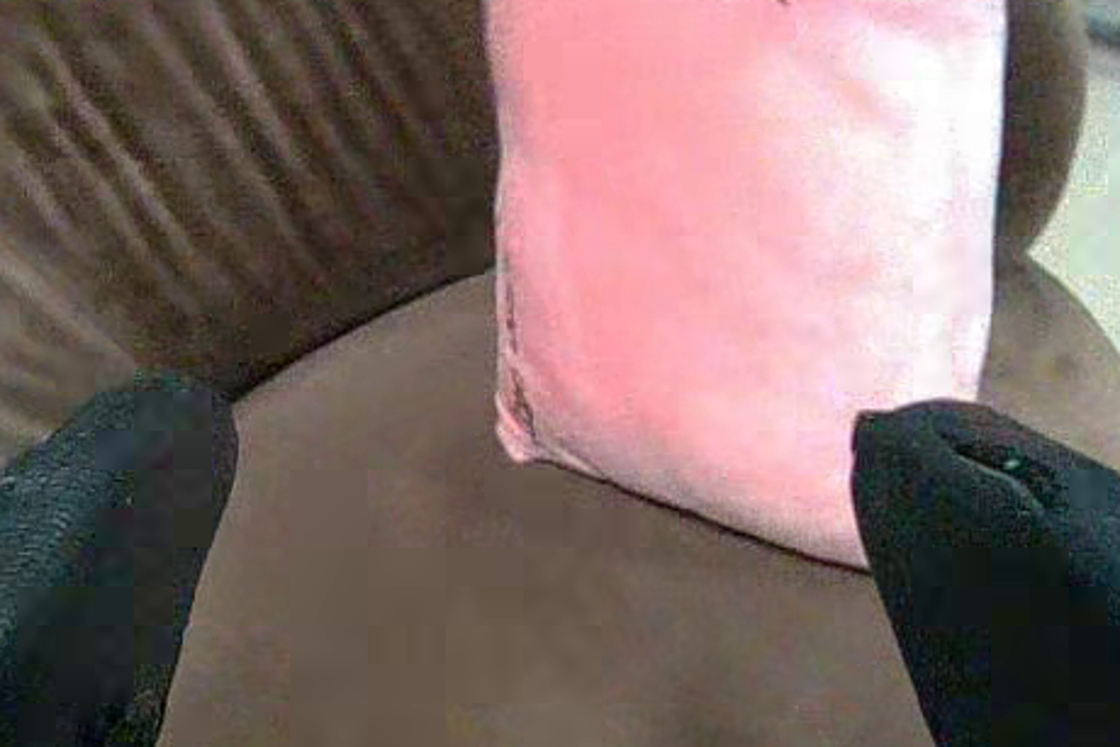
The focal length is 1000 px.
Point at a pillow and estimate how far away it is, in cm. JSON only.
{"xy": [741, 156], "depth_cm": 38.8}
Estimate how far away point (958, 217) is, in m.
0.389
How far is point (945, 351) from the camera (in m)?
0.415
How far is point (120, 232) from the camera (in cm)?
62.1
